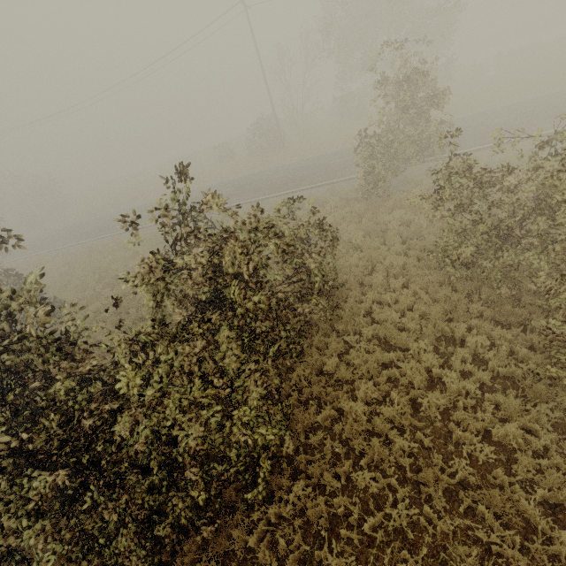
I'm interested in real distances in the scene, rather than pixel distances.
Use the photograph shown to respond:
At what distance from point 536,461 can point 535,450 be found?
0.42 m

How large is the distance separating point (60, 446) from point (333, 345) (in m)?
6.25

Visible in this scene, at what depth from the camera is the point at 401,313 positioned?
28.6 feet

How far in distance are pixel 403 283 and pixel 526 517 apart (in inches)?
252

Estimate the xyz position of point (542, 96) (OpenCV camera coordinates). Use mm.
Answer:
(17011, -12200, 18547)

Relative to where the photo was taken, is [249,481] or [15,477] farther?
[249,481]

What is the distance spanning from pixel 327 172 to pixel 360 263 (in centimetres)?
1139

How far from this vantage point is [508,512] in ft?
14.8

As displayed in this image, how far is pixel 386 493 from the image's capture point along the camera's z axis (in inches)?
207

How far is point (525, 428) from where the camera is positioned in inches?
220

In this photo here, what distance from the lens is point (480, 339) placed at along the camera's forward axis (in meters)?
6.80

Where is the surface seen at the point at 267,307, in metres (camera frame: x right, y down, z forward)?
(-0.28, 0.44, 5.16)

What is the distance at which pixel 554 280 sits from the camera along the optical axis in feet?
18.7

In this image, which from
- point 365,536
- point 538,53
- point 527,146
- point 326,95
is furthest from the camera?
point 326,95

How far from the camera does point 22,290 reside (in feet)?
16.3

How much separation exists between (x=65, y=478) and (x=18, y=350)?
7.29 ft

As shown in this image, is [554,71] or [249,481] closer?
[249,481]

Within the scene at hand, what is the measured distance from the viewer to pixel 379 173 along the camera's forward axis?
43.8 ft

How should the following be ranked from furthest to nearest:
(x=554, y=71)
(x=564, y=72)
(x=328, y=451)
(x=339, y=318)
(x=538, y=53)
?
1. (x=538, y=53)
2. (x=554, y=71)
3. (x=564, y=72)
4. (x=339, y=318)
5. (x=328, y=451)

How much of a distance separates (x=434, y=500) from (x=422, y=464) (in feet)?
1.79

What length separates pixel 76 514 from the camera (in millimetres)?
4211
